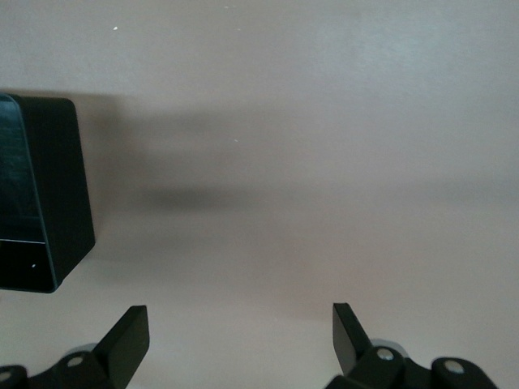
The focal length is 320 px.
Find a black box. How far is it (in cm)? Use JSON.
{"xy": [45, 218], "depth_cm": 34.8}
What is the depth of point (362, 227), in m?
0.431
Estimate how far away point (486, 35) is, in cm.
34.5
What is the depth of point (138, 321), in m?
0.138
